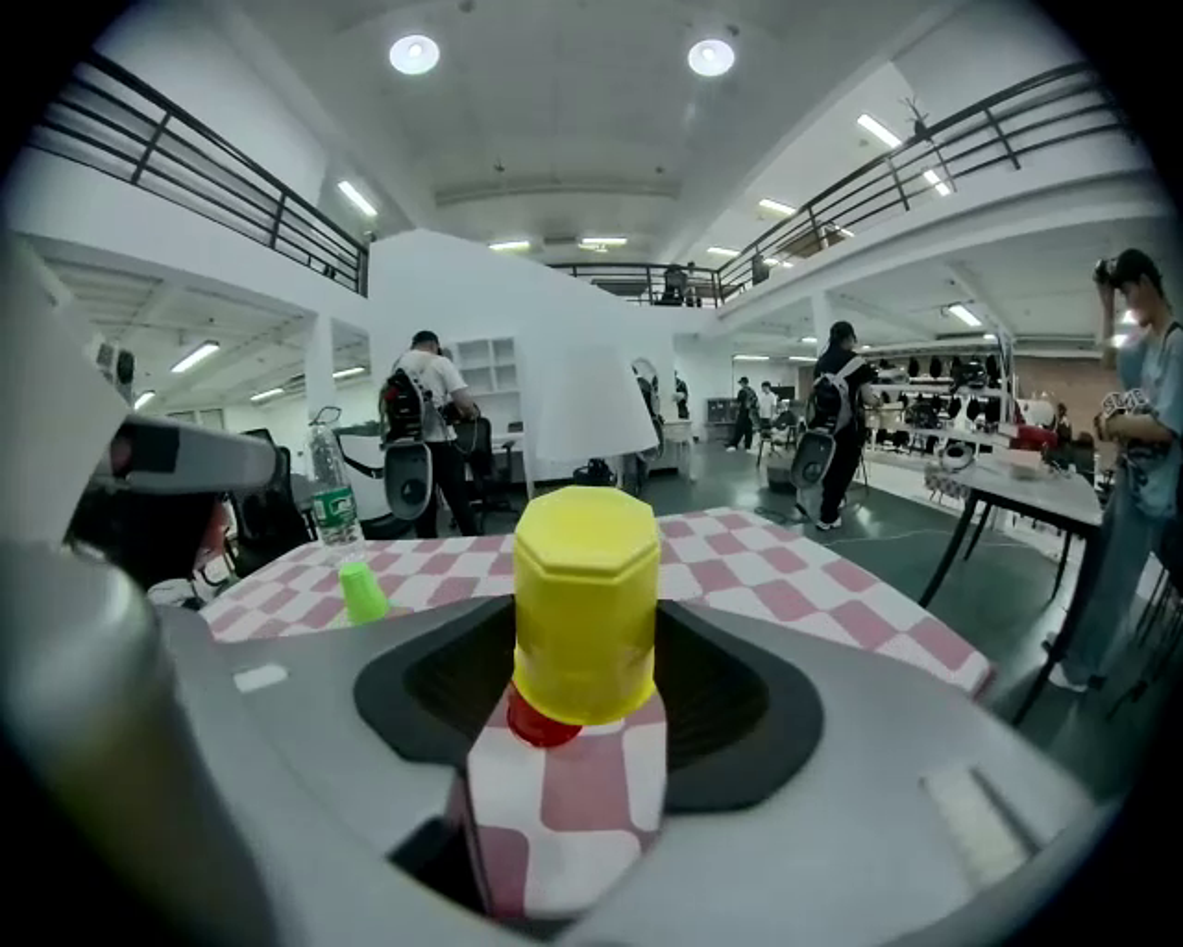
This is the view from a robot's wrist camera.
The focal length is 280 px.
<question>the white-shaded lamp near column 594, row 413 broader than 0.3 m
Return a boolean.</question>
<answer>false</answer>
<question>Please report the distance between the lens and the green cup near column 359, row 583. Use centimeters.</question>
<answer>around 30.5 cm</answer>
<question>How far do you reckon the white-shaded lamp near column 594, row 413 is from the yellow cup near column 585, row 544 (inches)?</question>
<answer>around 12.9 in</answer>
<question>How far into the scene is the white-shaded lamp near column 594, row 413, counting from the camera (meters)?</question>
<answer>around 0.389 m</answer>
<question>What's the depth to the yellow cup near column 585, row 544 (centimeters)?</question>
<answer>around 7.6 cm</answer>
